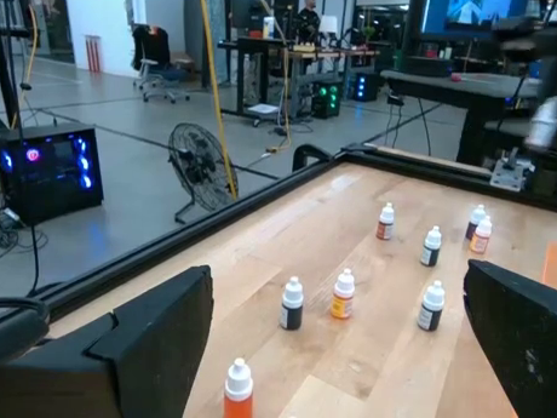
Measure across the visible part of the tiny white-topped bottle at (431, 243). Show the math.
Real size ≈ 4.8 cm
Opposite edges: (427, 266), (435, 226)
Size in the image = sqrt((435 - 427)^2 + (266 - 226)^2) = 41 px
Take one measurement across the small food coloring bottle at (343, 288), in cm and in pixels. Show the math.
Real size ≈ 4.8 cm
Opposite edges: (340, 318), (346, 267)
Size in the image = sqrt((346 - 340)^2 + (318 - 267)^2) = 51 px
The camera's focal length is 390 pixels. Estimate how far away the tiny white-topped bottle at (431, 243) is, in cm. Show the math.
Depth = focal length * real size / size in the image = 390 * 4.8 / 41 = 45.7 cm
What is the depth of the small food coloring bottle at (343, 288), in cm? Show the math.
Depth = focal length * real size / size in the image = 390 * 4.8 / 51 = 36.7 cm
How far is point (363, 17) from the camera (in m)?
4.192
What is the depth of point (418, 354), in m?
0.338
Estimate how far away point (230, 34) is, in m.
3.545
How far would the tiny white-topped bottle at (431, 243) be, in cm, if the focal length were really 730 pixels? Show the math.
Depth = focal length * real size / size in the image = 730 * 4.8 / 41 = 85.5 cm
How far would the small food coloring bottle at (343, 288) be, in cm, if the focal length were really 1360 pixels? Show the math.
Depth = focal length * real size / size in the image = 1360 * 4.8 / 51 = 128.0 cm
